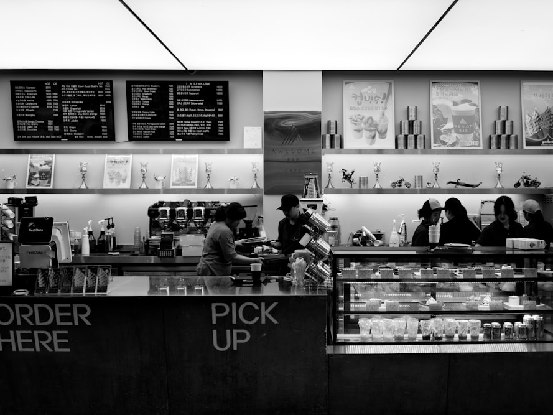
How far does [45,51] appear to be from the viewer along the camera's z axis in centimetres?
500

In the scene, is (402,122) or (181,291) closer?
(181,291)

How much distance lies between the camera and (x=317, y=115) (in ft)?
18.8

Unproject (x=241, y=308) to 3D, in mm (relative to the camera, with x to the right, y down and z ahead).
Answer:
(-214, 608, 2999)

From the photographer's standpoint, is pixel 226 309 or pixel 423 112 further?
pixel 423 112

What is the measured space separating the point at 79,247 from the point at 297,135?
2779mm

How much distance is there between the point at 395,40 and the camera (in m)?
4.60

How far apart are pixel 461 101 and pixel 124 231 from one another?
4.42 metres

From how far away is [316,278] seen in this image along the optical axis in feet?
10.4

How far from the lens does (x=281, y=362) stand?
301 centimetres

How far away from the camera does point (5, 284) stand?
304cm

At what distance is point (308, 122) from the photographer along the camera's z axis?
571 cm

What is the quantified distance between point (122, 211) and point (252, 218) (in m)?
1.62

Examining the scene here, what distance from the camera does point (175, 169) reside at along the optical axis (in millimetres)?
6023

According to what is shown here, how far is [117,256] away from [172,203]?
86cm

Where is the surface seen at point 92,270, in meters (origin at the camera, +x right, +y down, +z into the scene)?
(-1.14, 0.39, 3.08)

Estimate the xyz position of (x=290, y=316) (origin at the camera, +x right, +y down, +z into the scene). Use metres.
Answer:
(0.09, 0.66, 3.00)

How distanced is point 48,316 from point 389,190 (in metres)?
4.00

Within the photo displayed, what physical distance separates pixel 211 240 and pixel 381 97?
118 inches

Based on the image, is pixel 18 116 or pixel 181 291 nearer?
pixel 181 291

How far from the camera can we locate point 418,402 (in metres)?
3.04
